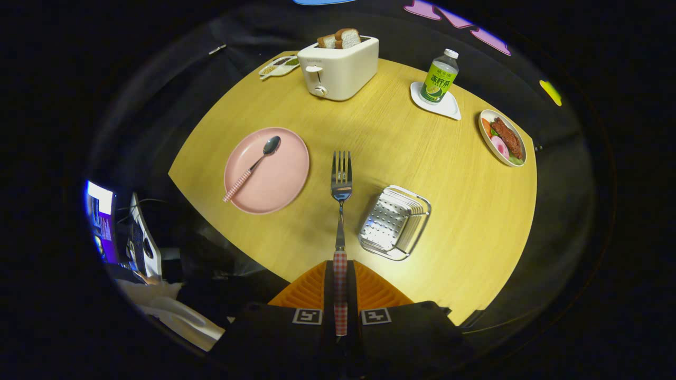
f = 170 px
Input: How far from the camera would you say the toaster near (341, 67) is in millimeters? Leave out the unit.
Output: 241
Input: How much depth separates the spot at (473, 226) from the spot at (224, 187) in millimeters? Leave out the unit.
Output: 62
Input: In terms of distance to the camera, which is greater: the spot at (223, 167) or the spot at (487, 220)?
Output: spot at (223, 167)
Input: How far does the camera sit from the spoon near (253, 168) in millimeters? Leave out the unit.
Output: 324
Input: What's the z-distance of the pink plate near (280, 182) from the camera in millimeters? Leave out the unit.
Output: 326
Input: For this image, determine the depth of the spot at (349, 148). Report lengths in millimeters. Leave out the unit.
Output: 334
Input: Distance of the spot at (438, 162) from the lens in millimeters? Leave out the unit.
Output: 312
Input: In this picture, how far from the camera is the spot at (281, 124) in millimeters? Leave out the unit.
Output: 362
